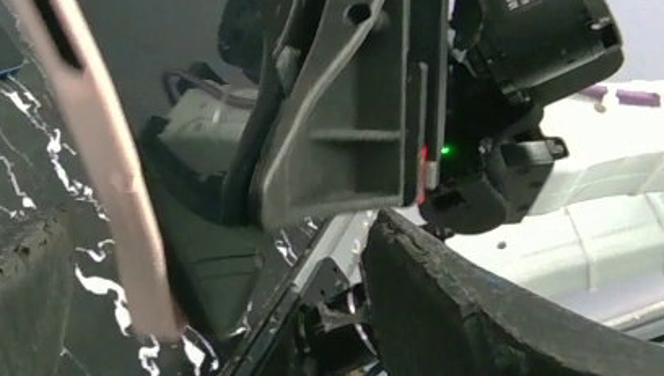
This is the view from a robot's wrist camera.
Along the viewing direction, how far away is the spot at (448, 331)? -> Close to 4.0 inches.
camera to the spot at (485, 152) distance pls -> Depth: 14.0 inches.
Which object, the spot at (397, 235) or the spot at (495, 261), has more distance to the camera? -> I'd go with the spot at (495, 261).
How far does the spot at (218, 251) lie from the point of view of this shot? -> About 6.8 inches.
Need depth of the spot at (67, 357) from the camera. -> Looks like 15.8 inches.
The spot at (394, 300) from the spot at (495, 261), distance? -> About 15.1 inches, straight-line.
